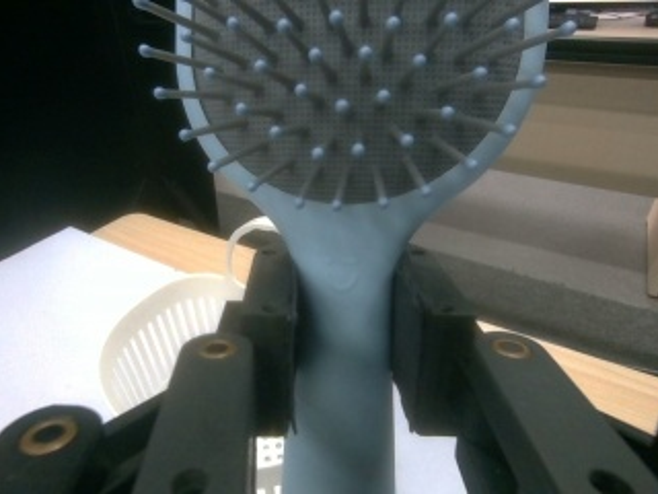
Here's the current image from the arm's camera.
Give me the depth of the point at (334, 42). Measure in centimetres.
7.8 centimeters.
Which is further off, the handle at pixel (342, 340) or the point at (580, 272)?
The point at (580, 272).
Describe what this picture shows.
A black gripper holds a blue-grey hairbrush upright by its handle, with a slotted white basket and a white sheet behind it.
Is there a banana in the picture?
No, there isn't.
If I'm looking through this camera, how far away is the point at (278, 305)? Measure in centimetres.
7.8 centimeters.
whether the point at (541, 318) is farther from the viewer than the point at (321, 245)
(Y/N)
Y.
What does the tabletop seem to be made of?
Light-coloured wood.
